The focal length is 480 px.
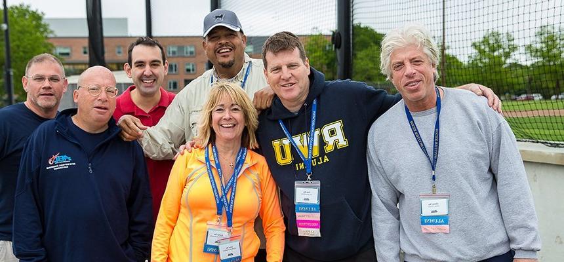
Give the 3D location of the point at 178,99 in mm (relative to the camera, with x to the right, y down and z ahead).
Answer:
(-713, -214, 3307)

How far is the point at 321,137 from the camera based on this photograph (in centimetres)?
262

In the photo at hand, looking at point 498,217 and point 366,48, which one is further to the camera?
point 366,48

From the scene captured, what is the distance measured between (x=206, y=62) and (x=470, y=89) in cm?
410

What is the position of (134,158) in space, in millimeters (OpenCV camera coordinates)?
(-858, 162, 2795)

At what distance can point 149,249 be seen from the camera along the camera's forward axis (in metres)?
3.07

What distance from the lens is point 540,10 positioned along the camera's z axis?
184 inches

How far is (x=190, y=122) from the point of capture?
326 cm

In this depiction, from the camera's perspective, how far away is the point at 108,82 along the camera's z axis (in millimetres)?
2682

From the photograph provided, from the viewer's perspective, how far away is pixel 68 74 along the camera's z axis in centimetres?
3481

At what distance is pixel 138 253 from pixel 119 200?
1.16 ft

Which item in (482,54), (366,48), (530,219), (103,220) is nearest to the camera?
(530,219)

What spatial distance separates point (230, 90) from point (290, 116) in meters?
0.36

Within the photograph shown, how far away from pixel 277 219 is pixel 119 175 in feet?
2.98

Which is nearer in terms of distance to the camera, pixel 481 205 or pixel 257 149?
pixel 481 205

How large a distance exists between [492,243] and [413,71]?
0.88 metres

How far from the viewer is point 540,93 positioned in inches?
358

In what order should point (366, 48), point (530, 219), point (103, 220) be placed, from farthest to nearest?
point (366, 48) → point (103, 220) → point (530, 219)

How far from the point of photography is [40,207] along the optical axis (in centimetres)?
256

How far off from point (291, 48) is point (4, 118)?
175cm

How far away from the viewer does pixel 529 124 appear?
19.7 ft

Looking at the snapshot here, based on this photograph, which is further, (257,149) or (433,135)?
(257,149)

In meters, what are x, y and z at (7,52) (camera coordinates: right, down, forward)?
(-9.81, -2.80, 17.22)
